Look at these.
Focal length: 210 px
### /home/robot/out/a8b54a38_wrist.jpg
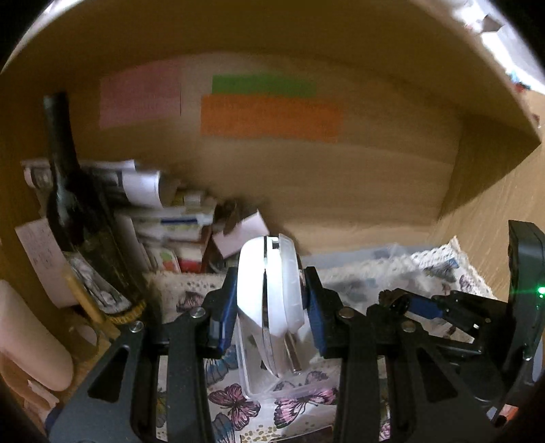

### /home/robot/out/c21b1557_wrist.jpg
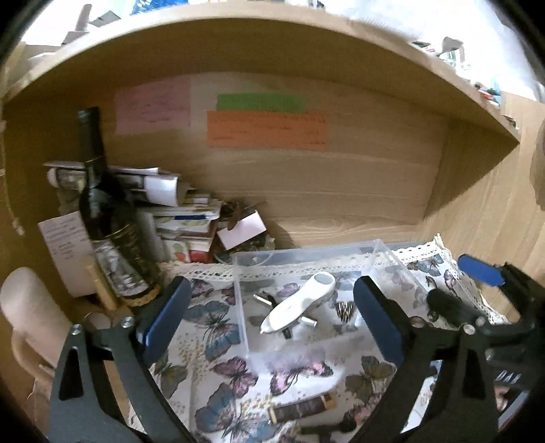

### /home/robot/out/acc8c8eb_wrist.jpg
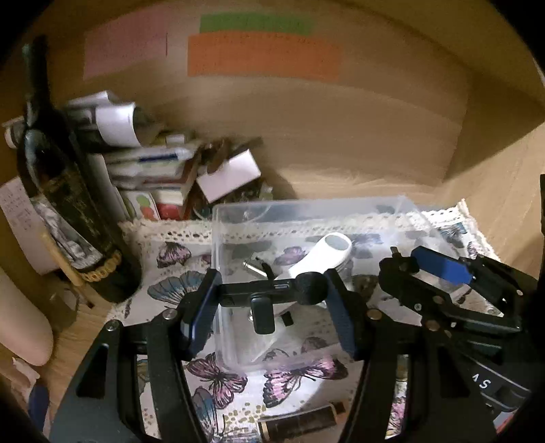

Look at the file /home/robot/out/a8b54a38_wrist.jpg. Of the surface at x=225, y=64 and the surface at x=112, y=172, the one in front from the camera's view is the surface at x=112, y=172.
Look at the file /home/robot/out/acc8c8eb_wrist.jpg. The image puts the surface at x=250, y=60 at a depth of 0.21 meters.
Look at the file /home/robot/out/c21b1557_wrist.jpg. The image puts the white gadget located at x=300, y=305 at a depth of 0.26 meters.
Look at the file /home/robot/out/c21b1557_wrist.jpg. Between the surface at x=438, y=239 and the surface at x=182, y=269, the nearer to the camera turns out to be the surface at x=182, y=269.
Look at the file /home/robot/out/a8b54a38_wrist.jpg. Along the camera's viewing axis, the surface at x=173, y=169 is 0.29 meters out.
